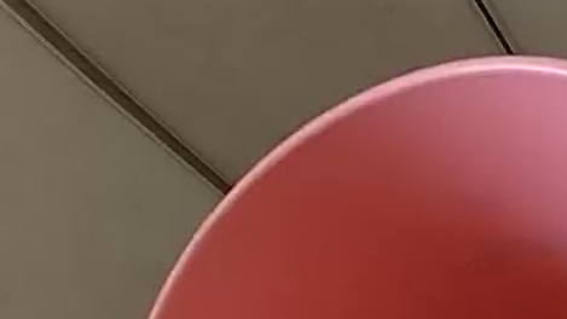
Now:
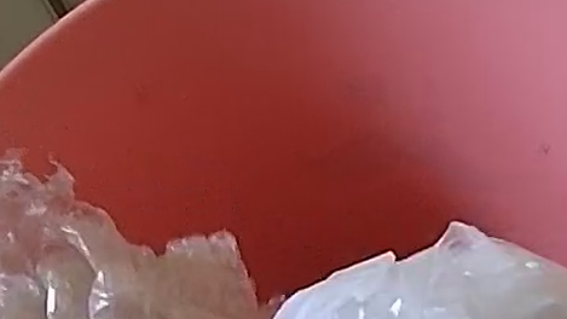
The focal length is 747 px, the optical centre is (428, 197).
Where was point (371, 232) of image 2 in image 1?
[529, 317]
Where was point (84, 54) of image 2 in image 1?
[238, 236]
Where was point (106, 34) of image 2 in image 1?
[253, 214]
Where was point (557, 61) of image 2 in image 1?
out of view
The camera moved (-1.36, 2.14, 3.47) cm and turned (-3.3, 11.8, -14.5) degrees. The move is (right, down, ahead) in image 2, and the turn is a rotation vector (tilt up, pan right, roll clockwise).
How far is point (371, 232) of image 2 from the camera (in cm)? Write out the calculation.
In image 1: (529, 317)
Lens distortion: small
Corrected for the turn = (529, 317) rotated by (3.3, -11.8, 14.5) degrees = (348, 275)
Parallax in y = 275 − 232 = 43 px
Pixels from centre = 275 − 197 = 78 px
Depth = (focal length × move down − pixels from centre × move ahead) ÷ parallax = (747 × 2.14 − 78 × 3.47) ÷ 43 = (1598.58 − 270.66) ÷ 43 = 1327.92 ÷ 43 = 30.9 cm
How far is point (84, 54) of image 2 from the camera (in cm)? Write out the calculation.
In image 1: (238, 236)
Lens distortion: too large to triangulate
Depth by eye ≈ 22.8 cm
